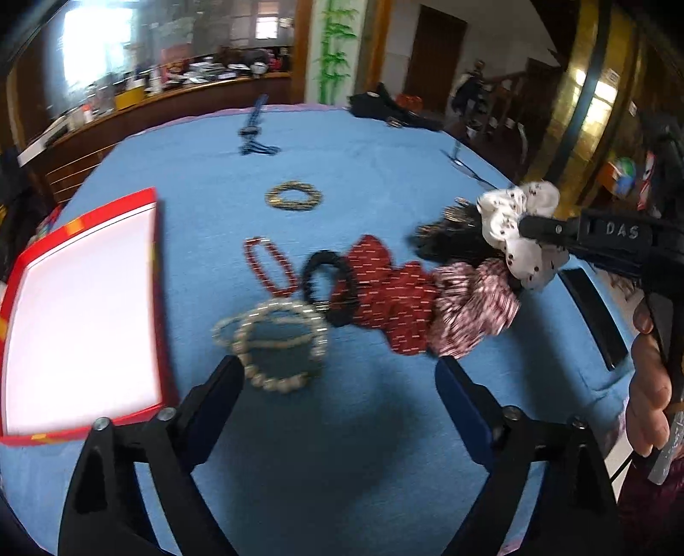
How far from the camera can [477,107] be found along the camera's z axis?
2069mm

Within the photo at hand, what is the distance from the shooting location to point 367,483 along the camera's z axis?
129mm

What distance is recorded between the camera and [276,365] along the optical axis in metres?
0.173

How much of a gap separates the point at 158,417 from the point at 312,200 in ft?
0.884

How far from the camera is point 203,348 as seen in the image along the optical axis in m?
0.172

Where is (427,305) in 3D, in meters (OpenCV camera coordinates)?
(0.063, 0.014, 0.183)

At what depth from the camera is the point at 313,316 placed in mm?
190

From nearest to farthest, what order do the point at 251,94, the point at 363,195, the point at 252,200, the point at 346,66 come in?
the point at 252,200
the point at 363,195
the point at 251,94
the point at 346,66

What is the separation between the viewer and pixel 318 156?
380 millimetres

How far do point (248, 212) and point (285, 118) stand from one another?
385mm

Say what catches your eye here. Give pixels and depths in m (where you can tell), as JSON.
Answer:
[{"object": "white scrunchie", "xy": [513, 223], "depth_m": 0.166}, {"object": "pearl bracelet", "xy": [273, 342]}, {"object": "pink striped scrunchie", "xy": [475, 303], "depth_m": 0.160}, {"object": "black hair tie", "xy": [329, 282]}, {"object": "gold-brown bead bracelet", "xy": [294, 196]}, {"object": "red bead bracelet", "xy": [269, 265]}]

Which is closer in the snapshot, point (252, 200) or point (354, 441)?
point (354, 441)

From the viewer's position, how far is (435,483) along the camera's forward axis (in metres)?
0.129

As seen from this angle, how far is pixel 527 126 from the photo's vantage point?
202.7cm

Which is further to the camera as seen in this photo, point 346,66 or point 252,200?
point 346,66

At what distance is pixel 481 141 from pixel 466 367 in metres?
3.255

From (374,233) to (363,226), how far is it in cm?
1.6

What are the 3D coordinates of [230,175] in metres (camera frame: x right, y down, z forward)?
(-0.155, -0.157, 0.325)
